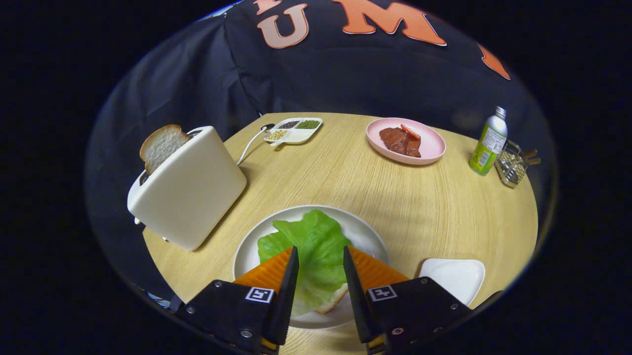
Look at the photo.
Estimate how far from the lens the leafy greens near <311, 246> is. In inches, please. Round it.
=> That's 6 in.
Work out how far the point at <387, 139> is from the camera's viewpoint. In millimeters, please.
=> About 340 mm.
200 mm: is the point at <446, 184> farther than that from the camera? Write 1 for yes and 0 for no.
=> 1
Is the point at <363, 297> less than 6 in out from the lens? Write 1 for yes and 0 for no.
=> 1
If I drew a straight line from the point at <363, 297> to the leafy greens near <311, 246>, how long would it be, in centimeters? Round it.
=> About 10 cm.
